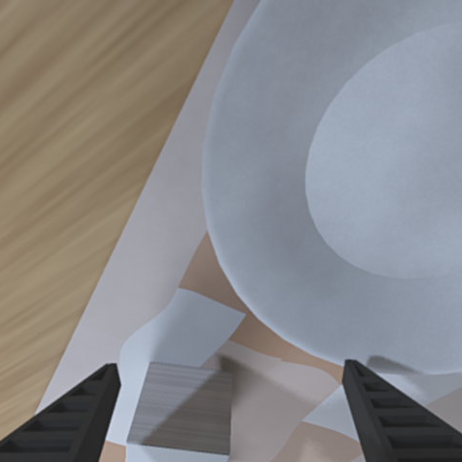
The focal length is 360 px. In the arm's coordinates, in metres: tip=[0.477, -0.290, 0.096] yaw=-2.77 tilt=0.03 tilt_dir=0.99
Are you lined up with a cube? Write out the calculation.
Cube: pixel (182, 416)
Going straight down, the gripper lands at: (232, 310)
Error right in the image: about -0.022 m
Error up in the image: about -0.034 m
Image right, in the arm's axes = (cos(yaw), sin(yaw)) = (cos(-2.77), sin(-2.77)) = (-0.932, -0.363)
Image up, in the arm's axes = (-sin(yaw), cos(yaw)) = (0.363, -0.932)
Move = error right * image right + error up * image up = -0.022 * (-0.932, -0.363) + (-0.034) * (0.363, -0.932) = (0.008, 0.040) m
New position = tip + move = (0.477, -0.290) + (0.008, 0.040) = (0.485, -0.250) m
Distance to move = sqrt(0.008^2 + 0.040^2) = 0.041 m
Lined up (within 0.02 m)? 0.041 >= 0.02, so no
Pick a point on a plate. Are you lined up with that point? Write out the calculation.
Plate: pixel (381, 179)
Going straight down, the gripper lands at: (232, 310)
Error right in the image: about 0.054 m
Error up in the image: about 0.062 m
Image right, in the arm's axes = (cos(yaw), sin(yaw)) = (cos(-2.77), sin(-2.77)) = (-0.932, -0.363)
Image up, in the arm's axes = (-sin(yaw), cos(yaw)) = (0.363, -0.932)
Move = error right * image right + error up * image up = 0.054 * (-0.932, -0.363) + 0.062 * (0.363, -0.932) = (-0.028, -0.077) m
New position = tip + move = (0.477, -0.290) + (-0.028, -0.077) = (0.449, -0.367) m
Distance to move = sqrt((-0.028)^2 + (-0.077)^2) = 0.082 m
Lined up (within 0.02 m)? 0.082 >= 0.02, so no
